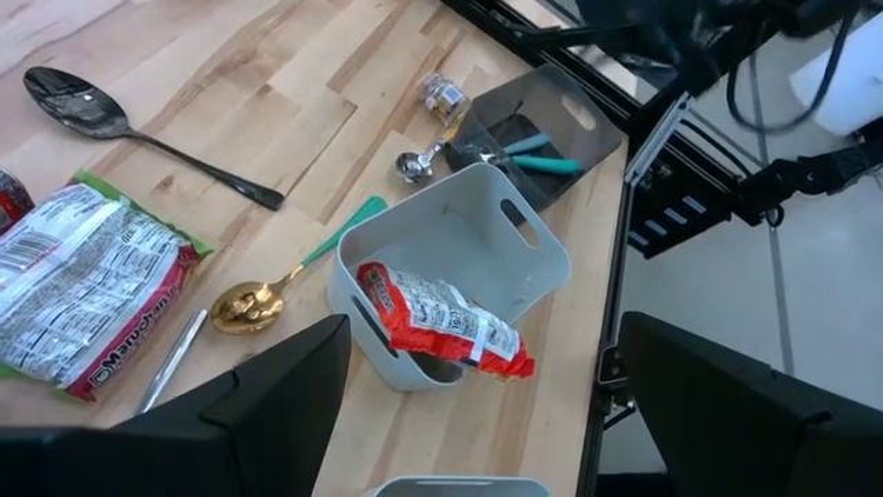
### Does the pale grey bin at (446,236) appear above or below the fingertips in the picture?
Above.

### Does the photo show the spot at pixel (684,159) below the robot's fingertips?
Nope.

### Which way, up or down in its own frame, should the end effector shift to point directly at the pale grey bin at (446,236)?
Down.

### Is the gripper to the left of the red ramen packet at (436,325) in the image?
Nope.

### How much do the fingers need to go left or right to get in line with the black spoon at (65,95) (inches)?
Left by 11.9 inches.

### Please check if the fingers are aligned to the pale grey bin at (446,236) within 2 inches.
Nope.

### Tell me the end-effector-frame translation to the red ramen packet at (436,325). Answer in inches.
Left by 0.7 inches, down by 3.6 inches and forward by 6.6 inches.

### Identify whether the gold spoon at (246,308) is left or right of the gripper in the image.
Left.

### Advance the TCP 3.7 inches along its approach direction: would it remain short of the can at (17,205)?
Yep.

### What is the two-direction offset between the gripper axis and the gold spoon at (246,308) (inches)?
Left by 6.2 inches and down by 3.8 inches.

